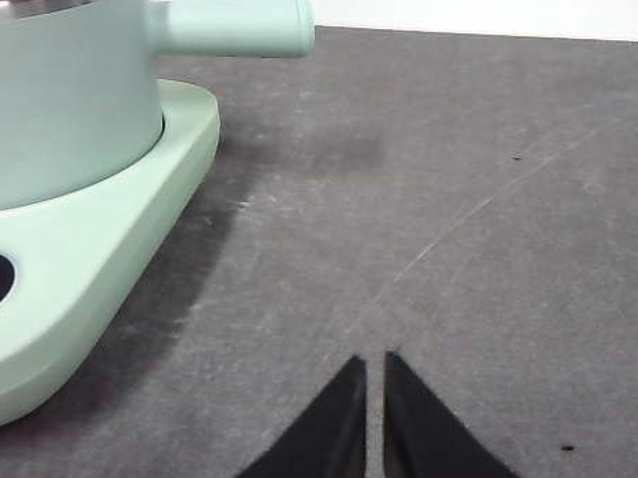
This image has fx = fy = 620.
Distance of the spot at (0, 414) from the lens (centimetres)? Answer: Roughly 22.7 centimetres from the viewpoint.
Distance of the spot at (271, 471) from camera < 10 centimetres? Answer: Yes
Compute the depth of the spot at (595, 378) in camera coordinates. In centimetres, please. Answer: The depth is 26.9 centimetres.
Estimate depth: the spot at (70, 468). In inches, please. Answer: Somewhere near 9.5 inches.
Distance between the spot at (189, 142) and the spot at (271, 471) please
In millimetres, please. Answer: Somewhere around 279 millimetres.
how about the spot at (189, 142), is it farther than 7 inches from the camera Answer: Yes
